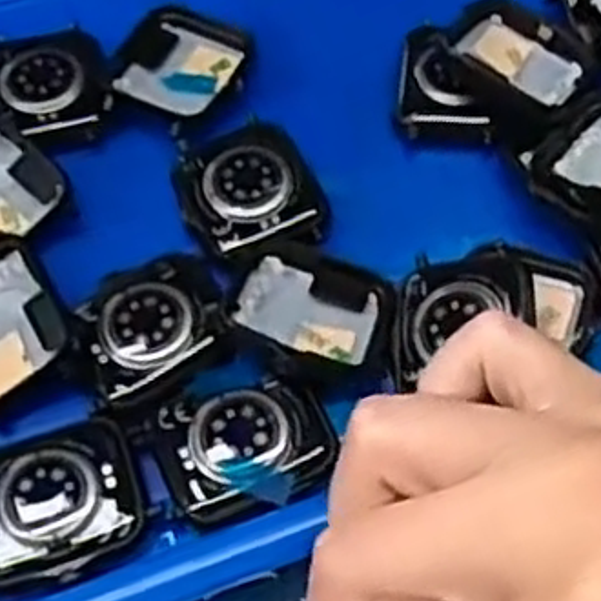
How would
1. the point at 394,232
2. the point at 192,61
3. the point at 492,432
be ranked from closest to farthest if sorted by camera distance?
1. the point at 492,432
2. the point at 394,232
3. the point at 192,61

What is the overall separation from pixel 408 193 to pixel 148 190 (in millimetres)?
75

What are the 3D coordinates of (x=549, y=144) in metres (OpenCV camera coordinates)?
(0.071, -0.044, 0.306)

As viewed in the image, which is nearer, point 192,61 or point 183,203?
point 183,203

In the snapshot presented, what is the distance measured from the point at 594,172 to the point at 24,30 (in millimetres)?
183

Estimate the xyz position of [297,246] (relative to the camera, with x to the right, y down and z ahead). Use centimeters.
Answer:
(-0.1, -1.5, 30.1)

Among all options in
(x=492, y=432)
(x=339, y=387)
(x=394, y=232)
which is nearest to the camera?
(x=492, y=432)

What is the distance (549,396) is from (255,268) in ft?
0.320

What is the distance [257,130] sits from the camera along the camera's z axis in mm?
324

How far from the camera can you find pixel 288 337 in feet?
0.941

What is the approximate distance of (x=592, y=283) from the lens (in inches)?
11.48

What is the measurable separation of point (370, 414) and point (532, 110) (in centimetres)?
13.2

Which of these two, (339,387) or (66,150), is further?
(66,150)

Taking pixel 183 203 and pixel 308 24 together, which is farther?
pixel 308 24

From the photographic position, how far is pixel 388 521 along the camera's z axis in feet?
0.696

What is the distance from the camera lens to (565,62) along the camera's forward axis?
0.325 m

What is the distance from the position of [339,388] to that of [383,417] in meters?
0.070

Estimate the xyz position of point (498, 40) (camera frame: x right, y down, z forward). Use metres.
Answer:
(0.060, -0.080, 0.330)

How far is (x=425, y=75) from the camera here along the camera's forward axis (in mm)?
326

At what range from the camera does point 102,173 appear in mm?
319

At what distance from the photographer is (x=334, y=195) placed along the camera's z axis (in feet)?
1.043

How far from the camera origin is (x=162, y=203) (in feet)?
1.028

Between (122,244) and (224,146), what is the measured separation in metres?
0.041
